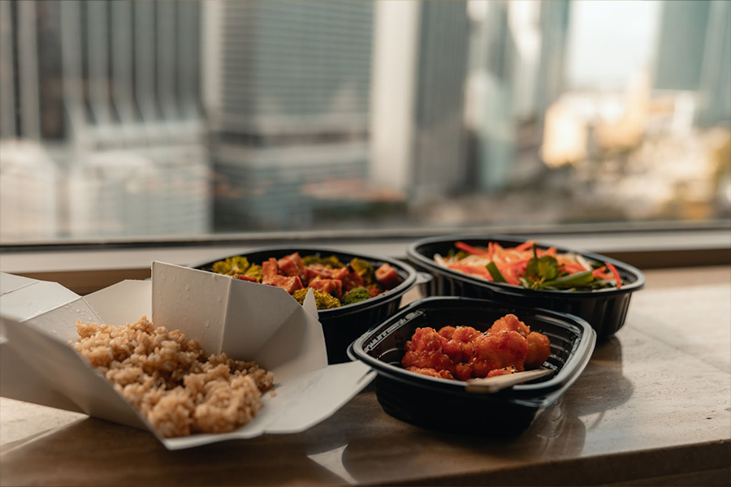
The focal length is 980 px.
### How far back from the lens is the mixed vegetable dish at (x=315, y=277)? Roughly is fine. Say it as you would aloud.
Seventy-eight centimetres.

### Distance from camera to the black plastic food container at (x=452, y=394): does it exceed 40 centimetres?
Yes.

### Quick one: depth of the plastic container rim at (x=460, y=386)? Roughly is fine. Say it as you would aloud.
Sixty-one centimetres.

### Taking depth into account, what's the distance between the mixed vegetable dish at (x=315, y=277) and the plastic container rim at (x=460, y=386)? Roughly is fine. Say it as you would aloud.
Twenty-one centimetres.

